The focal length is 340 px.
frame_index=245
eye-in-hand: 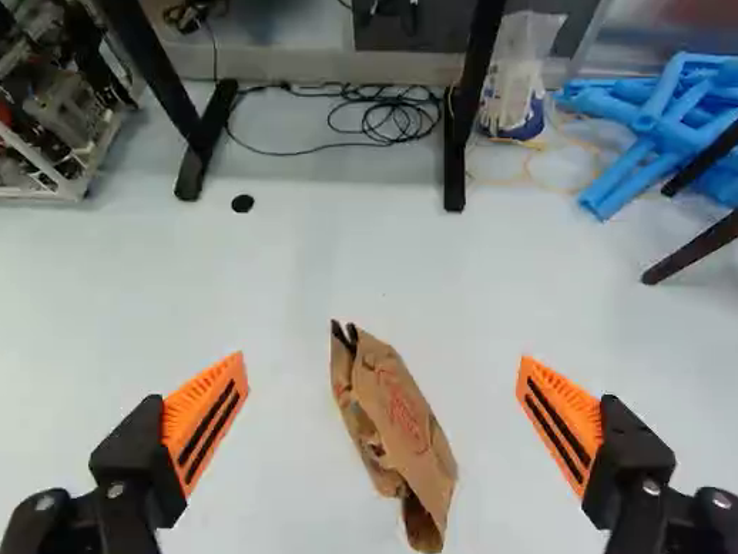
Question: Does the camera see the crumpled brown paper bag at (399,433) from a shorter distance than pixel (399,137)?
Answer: yes

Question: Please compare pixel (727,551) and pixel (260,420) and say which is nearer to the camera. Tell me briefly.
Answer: Pixel (727,551) is nearer the lens.

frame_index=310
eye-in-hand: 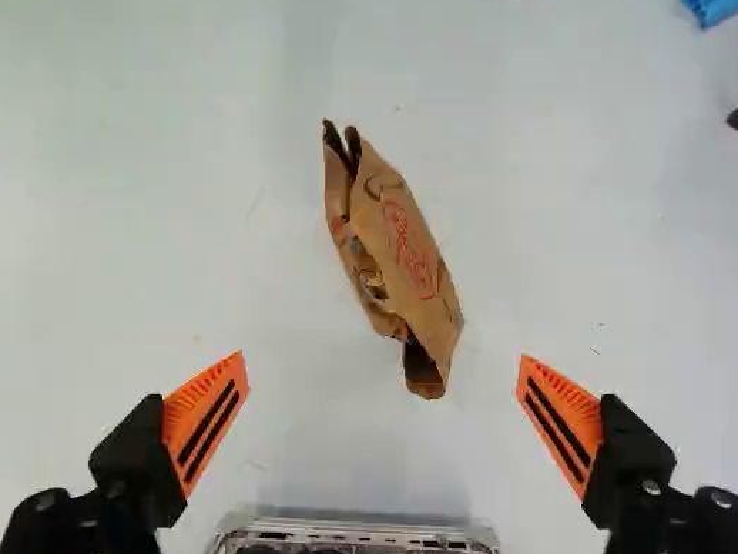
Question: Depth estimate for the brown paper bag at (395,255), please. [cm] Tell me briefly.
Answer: Approximately 48.0 cm.

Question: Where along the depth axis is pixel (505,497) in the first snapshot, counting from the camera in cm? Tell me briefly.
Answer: Estimated at 74.4 cm.

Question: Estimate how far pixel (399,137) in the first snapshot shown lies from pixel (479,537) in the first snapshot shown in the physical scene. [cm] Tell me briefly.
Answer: Looks like 120.8 cm.

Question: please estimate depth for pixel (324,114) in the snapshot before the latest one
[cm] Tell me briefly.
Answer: The depth is 132.2 cm.

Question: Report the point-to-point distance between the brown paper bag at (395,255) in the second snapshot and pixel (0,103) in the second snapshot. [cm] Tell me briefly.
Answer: It's about 95.5 cm.

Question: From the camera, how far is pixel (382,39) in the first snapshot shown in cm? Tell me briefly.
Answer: That's 124.5 cm.

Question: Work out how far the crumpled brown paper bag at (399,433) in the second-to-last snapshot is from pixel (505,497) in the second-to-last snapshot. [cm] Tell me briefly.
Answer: 38.3 cm

